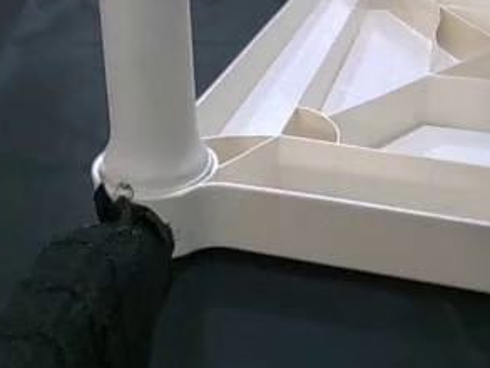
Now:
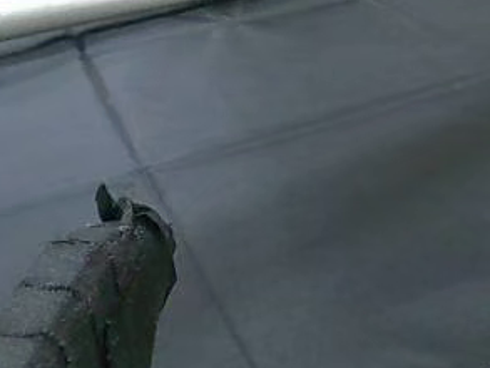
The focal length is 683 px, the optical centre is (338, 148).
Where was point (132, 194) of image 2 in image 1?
hidden
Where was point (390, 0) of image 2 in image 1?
out of view
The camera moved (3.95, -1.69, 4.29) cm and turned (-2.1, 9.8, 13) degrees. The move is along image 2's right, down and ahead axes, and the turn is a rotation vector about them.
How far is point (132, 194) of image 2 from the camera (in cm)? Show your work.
Match in image 1: hidden, so can't triangulate
Estimated depth ≈ 34.1 cm
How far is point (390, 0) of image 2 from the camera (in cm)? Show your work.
Match in image 1: out of view, so can't triangulate
Estimated depth ≈ 60.0 cm
